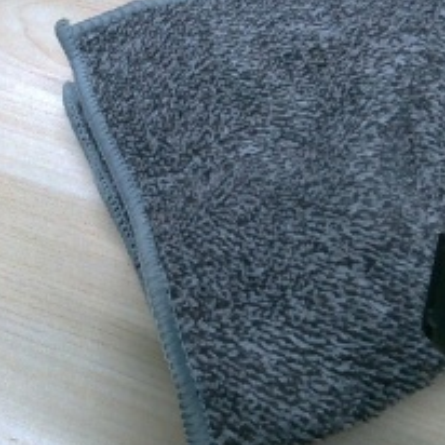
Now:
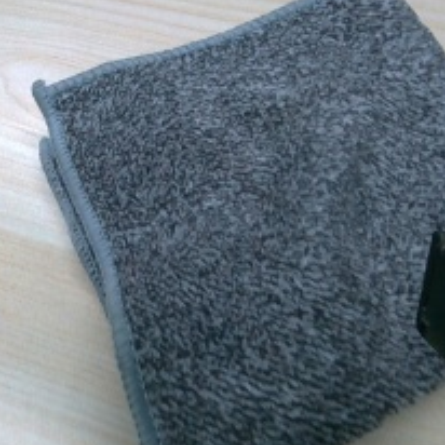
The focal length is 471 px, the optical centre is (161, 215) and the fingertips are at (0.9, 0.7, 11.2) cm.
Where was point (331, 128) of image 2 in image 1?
[382, 68]
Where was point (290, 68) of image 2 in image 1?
[334, 7]
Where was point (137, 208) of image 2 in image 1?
[168, 154]
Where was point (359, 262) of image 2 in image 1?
[411, 212]
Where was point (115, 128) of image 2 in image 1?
[145, 70]
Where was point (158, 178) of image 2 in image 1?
[191, 123]
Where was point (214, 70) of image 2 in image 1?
[251, 9]
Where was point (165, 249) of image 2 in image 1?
[200, 195]
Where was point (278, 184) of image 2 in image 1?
[322, 129]
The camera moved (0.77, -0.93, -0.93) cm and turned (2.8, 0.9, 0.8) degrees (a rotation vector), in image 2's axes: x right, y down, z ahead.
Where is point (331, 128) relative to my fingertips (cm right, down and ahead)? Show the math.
In image 1: (382, 68)
Lens distortion: small
With the camera's turn undone = (382, 68) rotated by (-2.8, -0.9, -0.8) degrees = (368, 91)
Disparity in x = 368 - 331 = 37 px
Pixels from centre = 368 - 161 = 207 px
Depth = (focal length × move right - pixels from centre × move ahead) / disparity = (471 × 0.77 - 207 × (-0.93)) / 37 = (362.67 - (-192.51)) / 37 = 555.18 / 37 = 15.0 cm
Right of the camera = (x - centre x) × depth / focal length = (331 - 161) × 15.0 / 471 = 5.4 cm
Down from the camera = (y - centre y) × depth / focal length = (128 - 215) × 15.0 / 471 = -2.8 cm
From the fingertips = (right, down, depth) - fingertips = (5.4, -2.8, 15.0) - (0.9, 0.7, 11.2) = (4.5, -3.5, 3.8) cm
Between the fingers? no
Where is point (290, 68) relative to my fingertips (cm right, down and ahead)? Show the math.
In image 1: (334, 7)
Lens distortion: small
With the camera's turn undone = (334, 7) rotated by (-2.8, -0.9, -0.8) degrees = (320, 33)
Disparity in y = 33 - 68 = -35 px
Pixels from centre = 33 - 215 = -182 px
Depth = (focal length × move down - pixels from centre × move ahead) / disparity = (471 × (-0.93) - (-182) × (-0.93)) / (-35) = (-438.03 - 169.26) / (-35) = -607.29 / (-35) = 17.4 cm
Right of the camera = (x - centre x) × depth / focal length = (290 - 161) × 17.4 / 471 = 4.8 cm
Down from the camera = (y - centre y) × depth / focal length = (68 - 215) × 17.4 / 471 = -5.4 cm
From the fingertips = (right, down, depth) - fingertips = (4.8, -5.4, 17.4) - (0.9, 0.7, 11.2) = (3.9, -6.1, 6.2) cm
Between the fingers? no
